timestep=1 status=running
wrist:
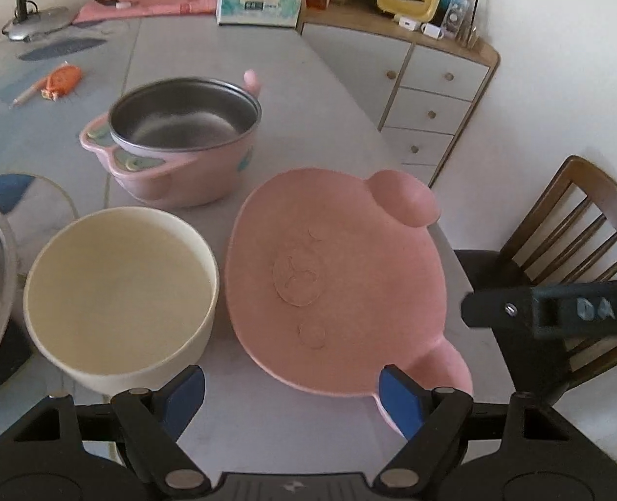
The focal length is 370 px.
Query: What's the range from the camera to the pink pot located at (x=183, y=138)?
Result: 0.301 metres
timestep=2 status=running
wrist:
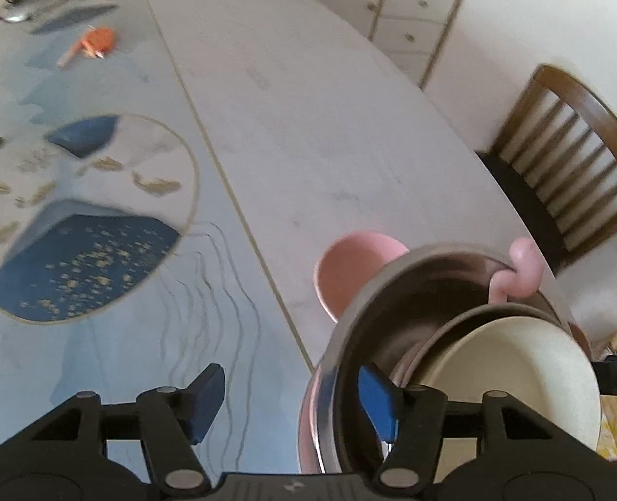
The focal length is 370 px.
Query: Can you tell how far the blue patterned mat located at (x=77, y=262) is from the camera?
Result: 0.260 metres
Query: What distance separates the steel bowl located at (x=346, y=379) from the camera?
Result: 0.167 metres
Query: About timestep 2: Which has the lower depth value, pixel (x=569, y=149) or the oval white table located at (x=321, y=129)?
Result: The oval white table located at (x=321, y=129)
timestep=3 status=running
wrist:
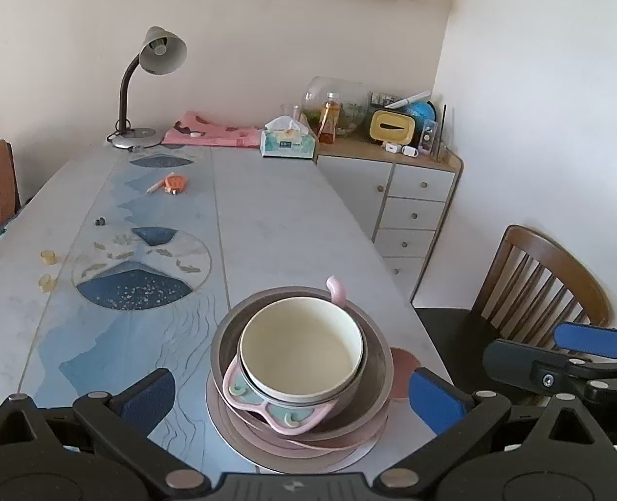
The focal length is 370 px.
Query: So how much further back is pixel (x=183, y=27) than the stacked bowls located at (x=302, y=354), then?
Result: 0.779 metres
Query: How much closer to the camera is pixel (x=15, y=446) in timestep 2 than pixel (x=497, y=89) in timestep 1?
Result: 0.864 metres
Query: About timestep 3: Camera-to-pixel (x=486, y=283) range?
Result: 1.121 metres
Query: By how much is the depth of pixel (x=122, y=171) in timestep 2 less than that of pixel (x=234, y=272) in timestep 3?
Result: 0.284 metres
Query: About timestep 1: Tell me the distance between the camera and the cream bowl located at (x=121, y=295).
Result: 0.213 metres
